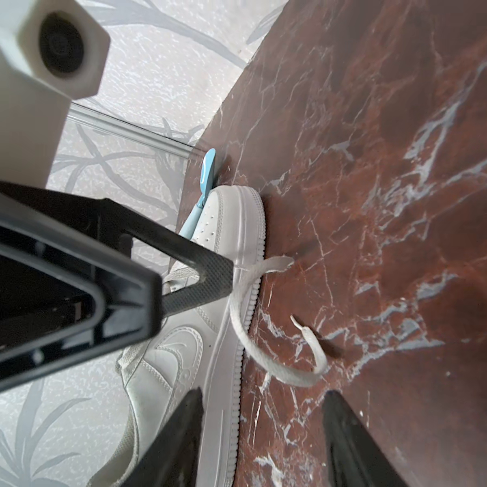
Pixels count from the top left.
1. Left of the end effector or right of it, where's the shoe located at x=174, y=358?
Left!
2. Along the line the hand is pointing, how far ahead of the fingertips does the shoe located at x=174, y=358 lie? Roughly is fine.
About 0.10 m, forward only.
